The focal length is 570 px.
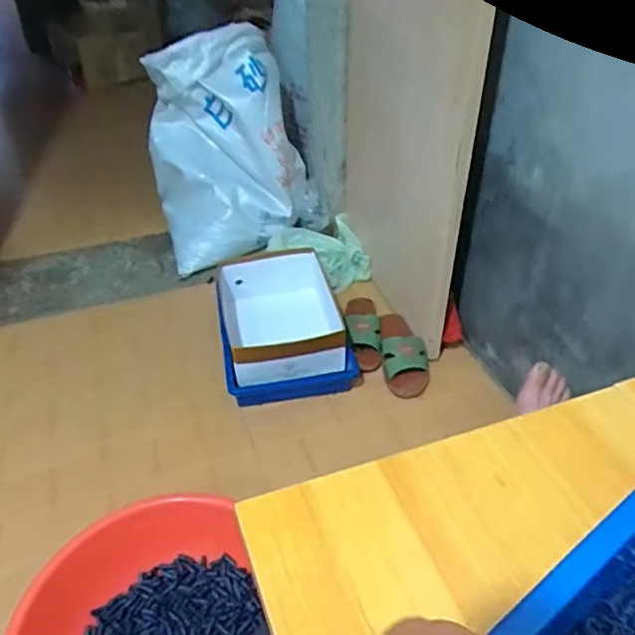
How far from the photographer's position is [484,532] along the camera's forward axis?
336mm

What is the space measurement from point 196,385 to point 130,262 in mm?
397

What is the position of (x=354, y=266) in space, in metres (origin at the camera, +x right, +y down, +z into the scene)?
(0.085, -0.117, 1.307)

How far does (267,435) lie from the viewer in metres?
1.002

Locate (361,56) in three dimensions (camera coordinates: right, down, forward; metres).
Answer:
(0.094, -0.553, 1.212)

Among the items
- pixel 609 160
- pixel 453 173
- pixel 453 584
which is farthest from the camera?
pixel 453 173

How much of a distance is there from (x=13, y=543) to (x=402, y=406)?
679 mm

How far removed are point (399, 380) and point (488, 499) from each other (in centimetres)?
73.1

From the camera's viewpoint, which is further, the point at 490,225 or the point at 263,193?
the point at 263,193

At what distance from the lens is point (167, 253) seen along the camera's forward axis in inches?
58.39

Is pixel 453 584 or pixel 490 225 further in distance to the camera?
pixel 490 225

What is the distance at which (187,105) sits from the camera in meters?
1.293

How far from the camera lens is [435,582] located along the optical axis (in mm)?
314

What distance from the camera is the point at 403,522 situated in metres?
0.340

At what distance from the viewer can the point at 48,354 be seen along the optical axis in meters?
1.163

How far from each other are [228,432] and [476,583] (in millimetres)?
742

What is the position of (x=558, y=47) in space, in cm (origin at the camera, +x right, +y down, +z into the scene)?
(31.8, -35.6, 75.3)

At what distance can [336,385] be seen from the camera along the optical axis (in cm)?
107.9

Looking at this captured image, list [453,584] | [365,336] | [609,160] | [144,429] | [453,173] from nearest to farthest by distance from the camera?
1. [453,584]
2. [609,160]
3. [453,173]
4. [144,429]
5. [365,336]

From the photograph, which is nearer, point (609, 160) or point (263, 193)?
point (609, 160)

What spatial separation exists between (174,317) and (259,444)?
398 mm

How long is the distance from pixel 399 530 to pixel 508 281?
771mm

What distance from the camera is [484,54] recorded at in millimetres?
785
